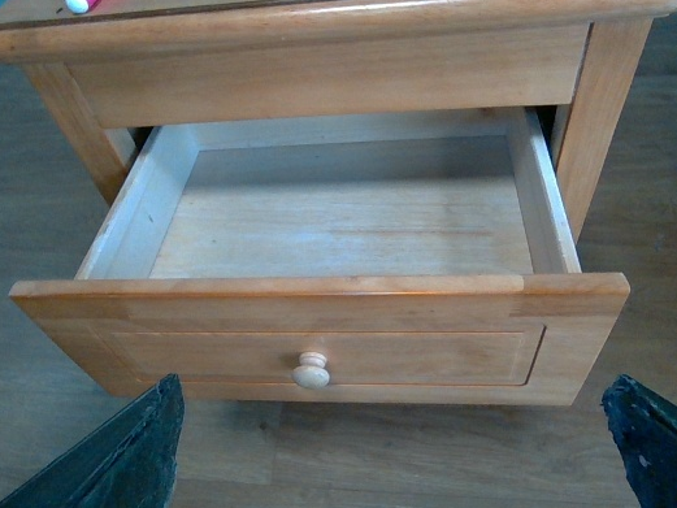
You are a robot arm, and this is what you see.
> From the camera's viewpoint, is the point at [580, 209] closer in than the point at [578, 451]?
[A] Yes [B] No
A
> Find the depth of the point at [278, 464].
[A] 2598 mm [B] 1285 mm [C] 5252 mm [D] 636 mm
D
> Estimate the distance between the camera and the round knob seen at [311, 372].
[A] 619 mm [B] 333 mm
B
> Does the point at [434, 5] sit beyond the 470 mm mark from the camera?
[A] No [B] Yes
A
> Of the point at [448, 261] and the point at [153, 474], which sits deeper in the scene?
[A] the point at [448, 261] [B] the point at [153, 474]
A
